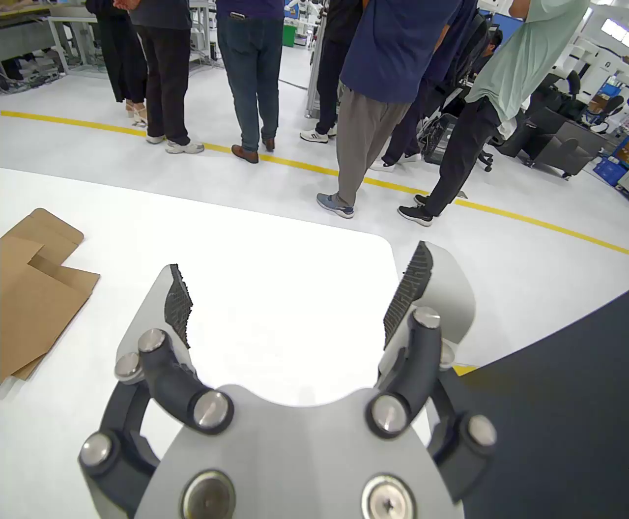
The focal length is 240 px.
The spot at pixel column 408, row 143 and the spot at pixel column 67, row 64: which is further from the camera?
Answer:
spot at pixel column 67, row 64
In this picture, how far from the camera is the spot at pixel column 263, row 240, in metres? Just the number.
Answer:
0.45
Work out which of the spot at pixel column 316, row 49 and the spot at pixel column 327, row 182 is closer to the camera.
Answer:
spot at pixel column 327, row 182
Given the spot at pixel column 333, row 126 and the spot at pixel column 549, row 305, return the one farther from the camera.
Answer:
spot at pixel column 333, row 126
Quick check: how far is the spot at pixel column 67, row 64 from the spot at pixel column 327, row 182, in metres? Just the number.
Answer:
3.83
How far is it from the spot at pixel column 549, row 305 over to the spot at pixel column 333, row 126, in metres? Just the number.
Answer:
2.13
